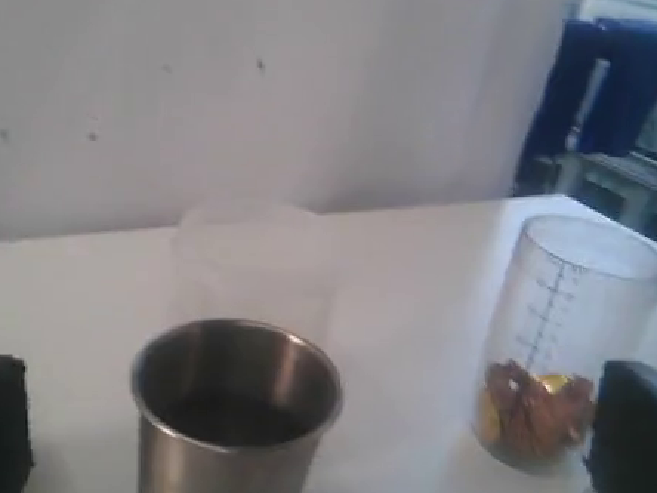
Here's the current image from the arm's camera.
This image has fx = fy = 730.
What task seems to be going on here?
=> Probably picking up or moving cups
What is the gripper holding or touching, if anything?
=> The gripper does not appear to be holding anything.
How far away from the viewer does the tapered stainless-steel tumbler at (236, 459) sit in inches?
=> 10.8 inches
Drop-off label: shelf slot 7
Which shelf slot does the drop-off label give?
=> Slot 7
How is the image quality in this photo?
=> The photo is soft and slightly blurry, with a hazy look.
